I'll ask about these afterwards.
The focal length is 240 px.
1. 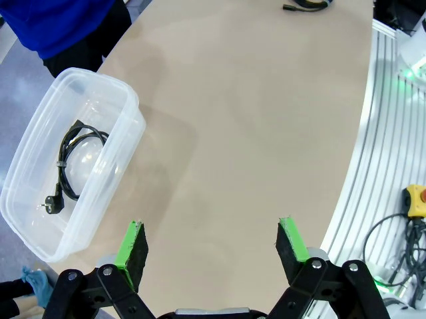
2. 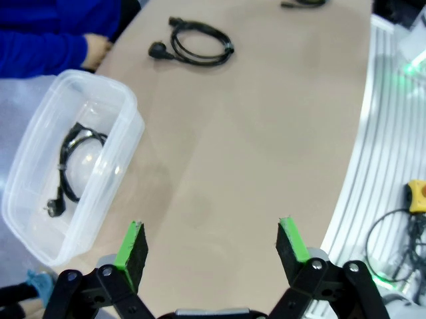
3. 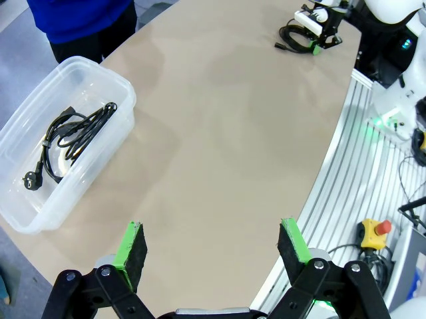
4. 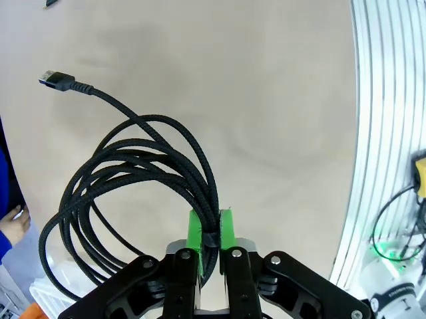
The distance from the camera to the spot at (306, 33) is 24.0 centimetres.
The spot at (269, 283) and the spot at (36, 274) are 299.6 centimetres apart.
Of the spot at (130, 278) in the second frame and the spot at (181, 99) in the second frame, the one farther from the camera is the spot at (181, 99) in the second frame.
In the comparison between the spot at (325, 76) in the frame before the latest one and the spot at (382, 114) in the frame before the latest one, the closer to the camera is the spot at (325, 76) in the frame before the latest one.
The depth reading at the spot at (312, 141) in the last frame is 28.7 centimetres.
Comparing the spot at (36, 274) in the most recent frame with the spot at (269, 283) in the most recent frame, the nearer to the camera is the spot at (269, 283) in the most recent frame.
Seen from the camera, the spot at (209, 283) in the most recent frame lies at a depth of 39.9 centimetres.
